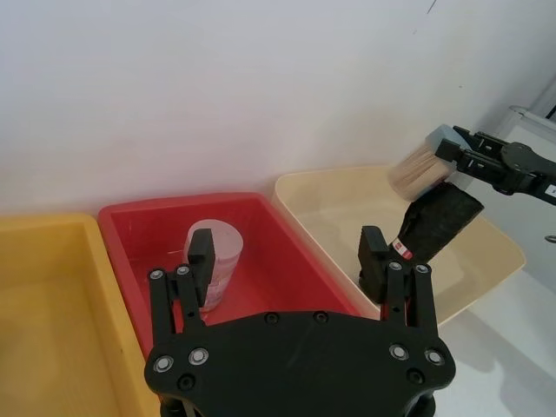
- depth to the spot at (336, 160) (cm): 54.1
- range the spot at (470, 285) to the spot at (75, 337) (cm): 58.1
- the spot at (75, 337) observed depth (cm): 28.3
- the spot at (126, 335) depth from viewpoint (cm): 24.3
- measured depth of the spot at (470, 285) (cm): 57.9
- depth to the spot at (262, 385) (cm): 9.9
- the spot at (382, 182) z distance from camera (cm): 64.9
